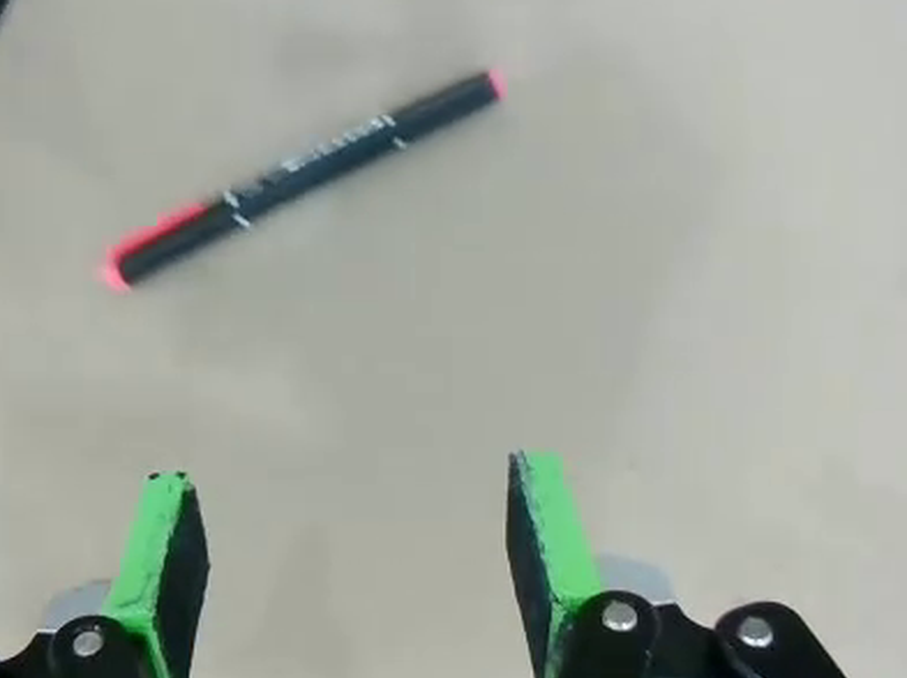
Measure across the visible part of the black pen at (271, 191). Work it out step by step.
True span: about 13.2 cm
Edges: (105, 271), (498, 82)
Span in pixels = sqrt((498 - 105)^2 + (271 - 82)^2) = 436 px
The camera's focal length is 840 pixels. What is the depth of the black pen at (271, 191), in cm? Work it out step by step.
Depth = focal length * true span / span in pixels = 840 * 13.2 / 436 = 25.4 cm
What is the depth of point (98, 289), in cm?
26.1
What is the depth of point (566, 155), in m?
0.241
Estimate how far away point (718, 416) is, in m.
0.265
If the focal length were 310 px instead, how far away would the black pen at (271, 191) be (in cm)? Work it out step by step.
Depth = focal length * true span / span in pixels = 310 * 13.2 / 436 = 9.4 cm
